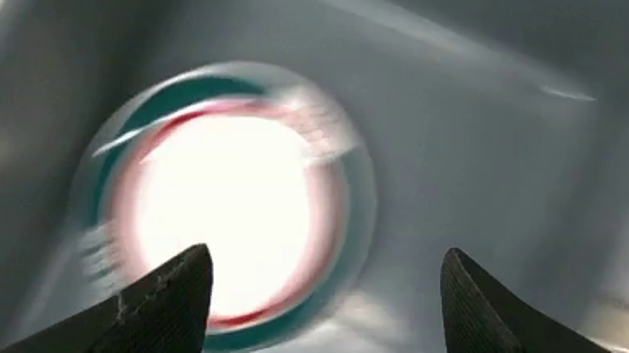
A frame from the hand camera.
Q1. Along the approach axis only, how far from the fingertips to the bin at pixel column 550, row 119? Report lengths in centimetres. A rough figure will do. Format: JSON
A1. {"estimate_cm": 24}

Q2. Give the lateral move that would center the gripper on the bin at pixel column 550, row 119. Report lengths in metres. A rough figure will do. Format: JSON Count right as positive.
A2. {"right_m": 0.14}

